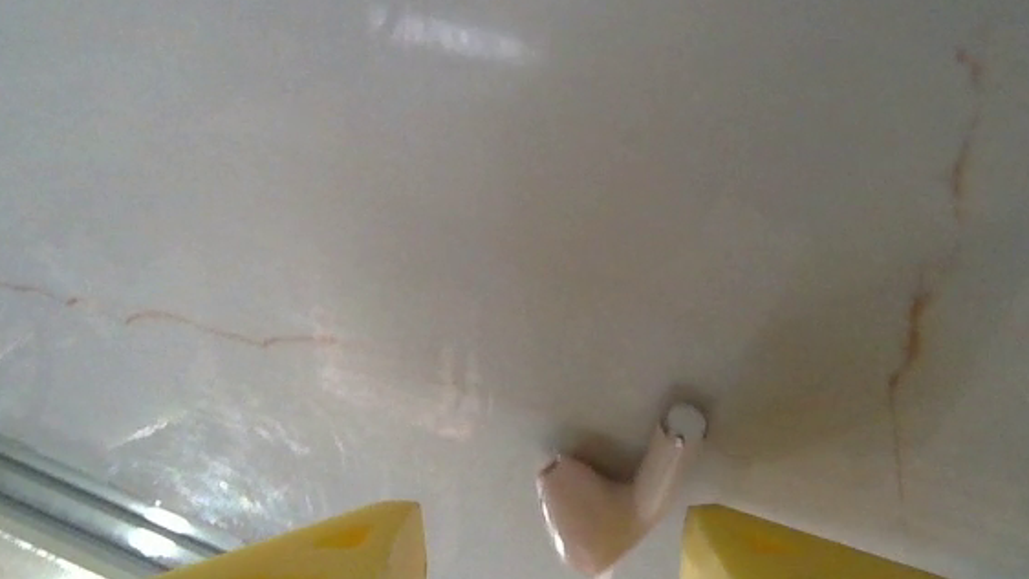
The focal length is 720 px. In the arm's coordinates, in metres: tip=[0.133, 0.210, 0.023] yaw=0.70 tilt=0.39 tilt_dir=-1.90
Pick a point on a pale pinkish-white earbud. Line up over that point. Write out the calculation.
Pale pinkish-white earbud: at (597, 515)
Where the gripper would land: (578, 475)
Offset right in the picture ≈ 0.004 m
Offset up in the picture ≈ -0.006 m
Picture right, in the arm's axes = (cos(yaw), sin(yaw)) = (cos(0.70), sin(0.70)) = (0.765, 0.644)
Picture up, in the arm's axes = (-sin(yaw), cos(yaw)) = (-0.644, 0.765)
Move = offset right × picture right + offset up × picture up = 0.004 × (0.765, 0.644) + (-0.006) × (-0.644, 0.765) = (0.007, -0.002) m
Goal = tip + move = (0.133, 0.210) + (0.007, -0.002) = (0.140, 0.208) m
Length of the move = √(0.007² + (-0.002)²) = 0.007 m
Lined up before moving (within 0.02 m)? 0.007 < 0.02, so yes
